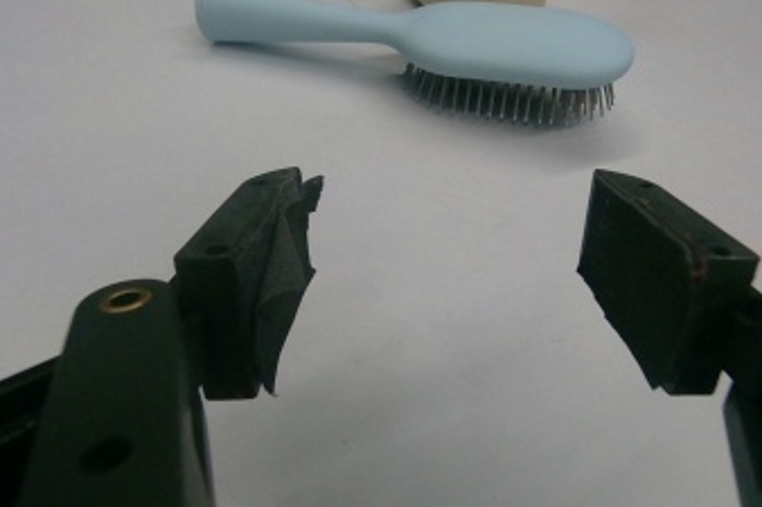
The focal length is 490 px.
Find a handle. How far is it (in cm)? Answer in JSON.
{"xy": [244, 14], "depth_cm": 25.4}
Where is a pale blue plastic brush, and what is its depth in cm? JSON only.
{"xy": [521, 64], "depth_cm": 22.7}
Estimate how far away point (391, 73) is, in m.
0.277
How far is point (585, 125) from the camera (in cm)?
26.7
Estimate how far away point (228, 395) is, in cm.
8.2
